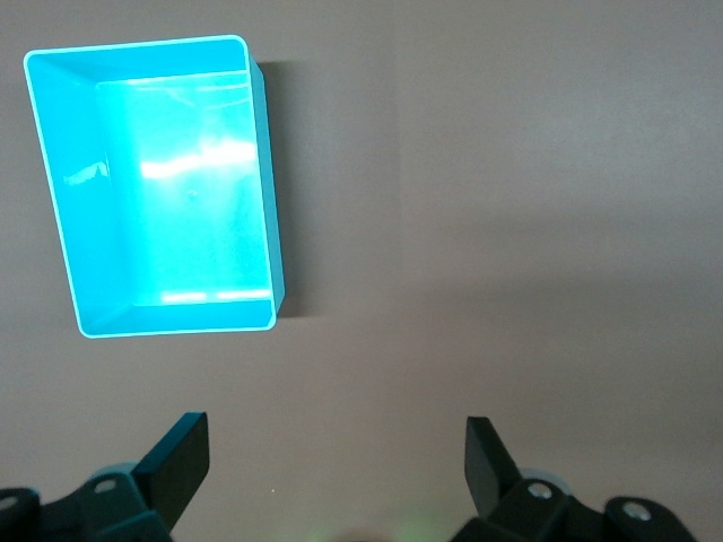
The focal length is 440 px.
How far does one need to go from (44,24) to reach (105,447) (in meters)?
0.592

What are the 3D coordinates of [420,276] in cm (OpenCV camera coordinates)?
(7.6, 0.0, 59.9)

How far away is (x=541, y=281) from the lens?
59.6cm

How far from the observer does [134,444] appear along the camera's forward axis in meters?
0.666

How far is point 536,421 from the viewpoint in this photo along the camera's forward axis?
2.101ft

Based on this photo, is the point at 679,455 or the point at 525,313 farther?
the point at 679,455

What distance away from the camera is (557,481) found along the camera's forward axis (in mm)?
660

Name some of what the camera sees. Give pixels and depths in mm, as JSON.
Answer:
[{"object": "turquoise bin", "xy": [170, 191], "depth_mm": 583}]

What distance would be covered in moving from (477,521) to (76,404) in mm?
743

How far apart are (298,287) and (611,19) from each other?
51.5 cm

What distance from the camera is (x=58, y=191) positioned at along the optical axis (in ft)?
1.631

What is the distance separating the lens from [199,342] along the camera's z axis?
62.8 cm

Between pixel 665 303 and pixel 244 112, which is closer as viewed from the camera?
pixel 244 112

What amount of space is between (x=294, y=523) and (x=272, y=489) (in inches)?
2.73

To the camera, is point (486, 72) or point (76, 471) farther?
point (76, 471)

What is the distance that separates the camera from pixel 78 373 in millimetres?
642

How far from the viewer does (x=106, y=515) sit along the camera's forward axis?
0.097 meters

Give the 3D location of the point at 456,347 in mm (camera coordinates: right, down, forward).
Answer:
(130, 101, 619)
